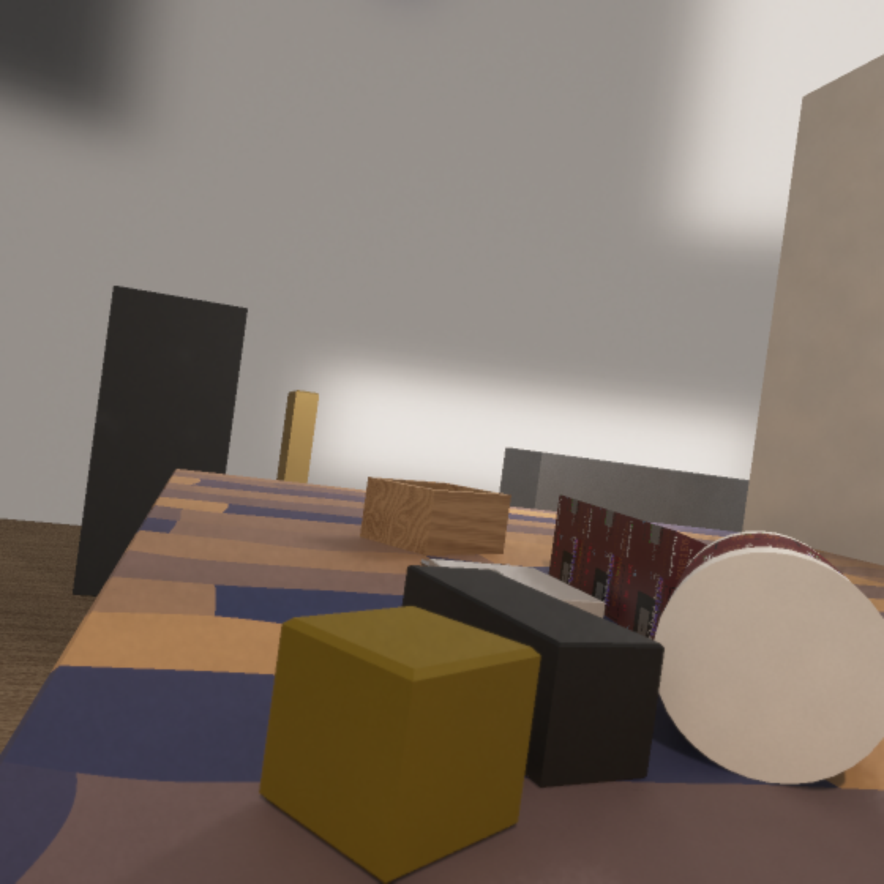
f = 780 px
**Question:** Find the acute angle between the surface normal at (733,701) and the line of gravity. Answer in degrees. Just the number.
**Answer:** 90

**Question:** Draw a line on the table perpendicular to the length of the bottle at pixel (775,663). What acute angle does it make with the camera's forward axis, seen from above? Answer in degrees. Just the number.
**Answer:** 69

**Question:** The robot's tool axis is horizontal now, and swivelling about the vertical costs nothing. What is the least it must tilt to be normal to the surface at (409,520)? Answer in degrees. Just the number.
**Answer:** 0

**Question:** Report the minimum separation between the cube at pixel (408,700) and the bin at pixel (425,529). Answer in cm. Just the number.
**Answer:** 30

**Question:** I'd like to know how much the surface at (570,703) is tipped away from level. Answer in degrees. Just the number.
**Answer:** 90

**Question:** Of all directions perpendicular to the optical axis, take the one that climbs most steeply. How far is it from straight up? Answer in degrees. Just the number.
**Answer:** 0

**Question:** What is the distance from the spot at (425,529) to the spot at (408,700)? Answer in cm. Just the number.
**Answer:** 35

